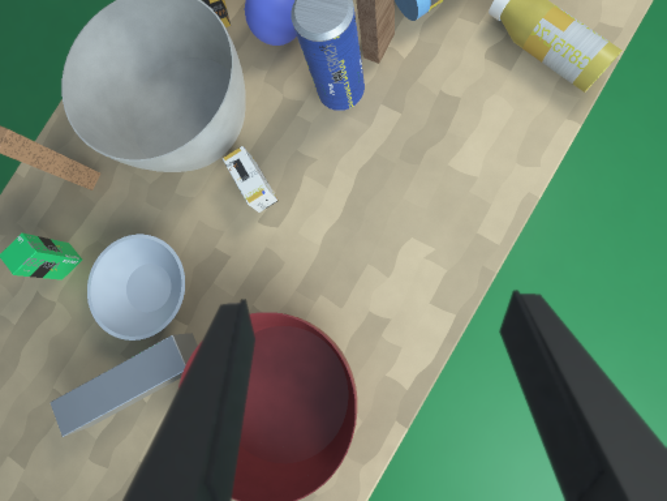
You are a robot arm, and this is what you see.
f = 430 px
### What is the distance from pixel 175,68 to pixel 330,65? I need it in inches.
around 9.1 in

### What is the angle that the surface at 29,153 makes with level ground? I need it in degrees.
around 90 deg

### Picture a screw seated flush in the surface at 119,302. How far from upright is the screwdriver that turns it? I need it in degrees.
around 39 deg

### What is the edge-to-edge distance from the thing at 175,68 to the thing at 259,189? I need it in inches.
around 0.4 in

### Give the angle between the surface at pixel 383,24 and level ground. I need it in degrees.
around 90 deg

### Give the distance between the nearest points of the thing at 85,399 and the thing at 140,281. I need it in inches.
around 0.5 in

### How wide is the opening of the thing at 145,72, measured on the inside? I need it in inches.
around 7.0 in

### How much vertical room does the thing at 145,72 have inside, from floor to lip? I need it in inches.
around 3.4 in

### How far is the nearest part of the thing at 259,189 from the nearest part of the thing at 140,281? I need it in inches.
around 3.7 in

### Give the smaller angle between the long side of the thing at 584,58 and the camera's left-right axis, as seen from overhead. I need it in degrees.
around 43 deg

